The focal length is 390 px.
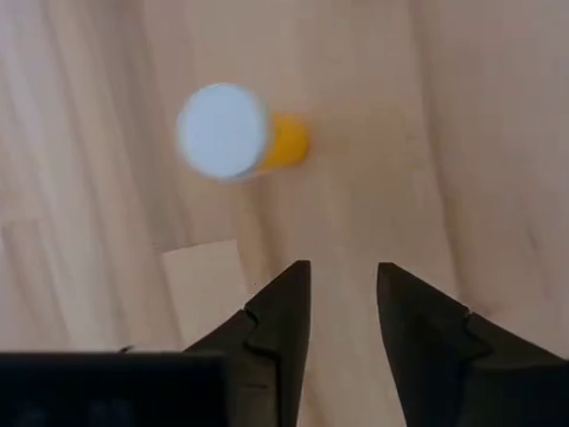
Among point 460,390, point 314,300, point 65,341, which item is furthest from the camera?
point 65,341

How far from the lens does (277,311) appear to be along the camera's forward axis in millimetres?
74

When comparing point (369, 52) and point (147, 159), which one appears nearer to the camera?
point (369, 52)

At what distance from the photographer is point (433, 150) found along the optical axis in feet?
0.506

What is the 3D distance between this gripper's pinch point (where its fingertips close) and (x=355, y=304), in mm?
69

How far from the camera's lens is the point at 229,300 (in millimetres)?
192

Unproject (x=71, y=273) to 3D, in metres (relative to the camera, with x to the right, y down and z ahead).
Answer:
(-0.115, 0.033, 0.218)

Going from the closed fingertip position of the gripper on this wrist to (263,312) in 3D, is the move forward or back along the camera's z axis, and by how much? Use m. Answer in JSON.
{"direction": "back", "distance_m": 0.034}

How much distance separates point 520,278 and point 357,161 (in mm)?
84

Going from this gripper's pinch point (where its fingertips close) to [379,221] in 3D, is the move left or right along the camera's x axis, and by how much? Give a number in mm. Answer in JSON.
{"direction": "right", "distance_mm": 23}

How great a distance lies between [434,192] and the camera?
156mm

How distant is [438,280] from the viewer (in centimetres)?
16.1

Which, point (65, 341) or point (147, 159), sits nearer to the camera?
point (147, 159)

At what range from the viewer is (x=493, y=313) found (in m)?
0.156

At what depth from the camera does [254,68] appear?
172 millimetres

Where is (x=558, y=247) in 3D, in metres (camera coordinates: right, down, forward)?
(0.111, 0.014, 0.145)

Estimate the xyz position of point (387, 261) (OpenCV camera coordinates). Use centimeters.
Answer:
(4.5, 2.1, 16.6)

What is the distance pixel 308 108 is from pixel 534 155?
94 millimetres

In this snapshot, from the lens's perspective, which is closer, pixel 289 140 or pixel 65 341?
pixel 289 140

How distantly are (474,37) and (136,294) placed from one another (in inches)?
7.81

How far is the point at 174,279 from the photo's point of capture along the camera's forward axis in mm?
199

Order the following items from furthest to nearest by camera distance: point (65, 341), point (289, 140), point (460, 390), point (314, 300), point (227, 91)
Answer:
point (65, 341)
point (314, 300)
point (289, 140)
point (227, 91)
point (460, 390)

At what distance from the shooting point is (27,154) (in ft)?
0.705

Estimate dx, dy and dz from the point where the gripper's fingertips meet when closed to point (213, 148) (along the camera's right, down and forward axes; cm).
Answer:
(-3.9, -3.9, 0.7)

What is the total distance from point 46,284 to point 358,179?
7.20 inches

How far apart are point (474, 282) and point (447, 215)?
1.23 inches

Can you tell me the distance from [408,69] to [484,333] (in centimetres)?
12.1
